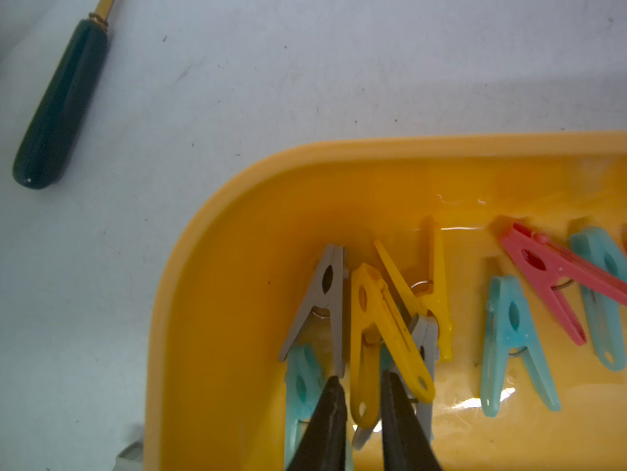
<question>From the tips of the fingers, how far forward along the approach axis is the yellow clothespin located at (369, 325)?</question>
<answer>1.6 cm</answer>
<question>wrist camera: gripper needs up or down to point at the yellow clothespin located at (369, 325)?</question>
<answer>Up</answer>
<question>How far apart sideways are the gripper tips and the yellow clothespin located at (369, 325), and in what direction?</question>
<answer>0.6 cm right</answer>
